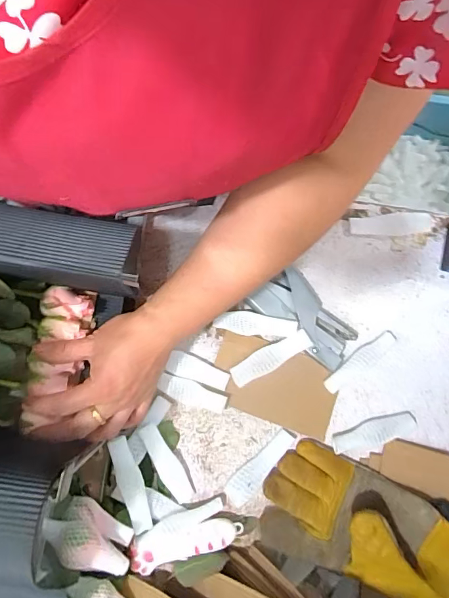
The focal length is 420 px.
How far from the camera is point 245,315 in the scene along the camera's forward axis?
45.4cm

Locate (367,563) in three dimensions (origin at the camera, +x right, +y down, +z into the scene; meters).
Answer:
(0.131, 0.241, 0.409)

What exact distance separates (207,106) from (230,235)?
0.156 m

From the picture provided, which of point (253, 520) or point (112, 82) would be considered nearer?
point (112, 82)

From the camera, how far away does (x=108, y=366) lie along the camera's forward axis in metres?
0.357

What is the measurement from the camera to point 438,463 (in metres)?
0.472

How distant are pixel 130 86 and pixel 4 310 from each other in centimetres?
28.2

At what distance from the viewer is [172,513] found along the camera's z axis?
1.447 ft

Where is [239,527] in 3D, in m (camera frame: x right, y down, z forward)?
(0.015, 0.228, 0.440)

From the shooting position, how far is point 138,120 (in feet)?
0.557

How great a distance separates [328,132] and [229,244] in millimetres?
132

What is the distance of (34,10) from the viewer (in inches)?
4.97

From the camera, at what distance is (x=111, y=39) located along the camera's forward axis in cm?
13.9

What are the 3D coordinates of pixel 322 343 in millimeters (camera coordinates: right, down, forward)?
(105, 47, 459)

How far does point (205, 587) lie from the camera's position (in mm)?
418

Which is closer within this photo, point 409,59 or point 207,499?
point 409,59

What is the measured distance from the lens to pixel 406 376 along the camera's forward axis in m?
0.483

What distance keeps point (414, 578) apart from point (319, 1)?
46.1cm

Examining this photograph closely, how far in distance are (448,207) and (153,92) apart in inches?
47.92

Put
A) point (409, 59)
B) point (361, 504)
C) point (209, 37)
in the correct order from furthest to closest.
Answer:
point (361, 504) → point (409, 59) → point (209, 37)

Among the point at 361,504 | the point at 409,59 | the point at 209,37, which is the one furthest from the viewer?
the point at 361,504

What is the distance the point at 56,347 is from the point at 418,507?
14.97 inches

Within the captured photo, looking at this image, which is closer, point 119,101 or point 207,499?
point 119,101
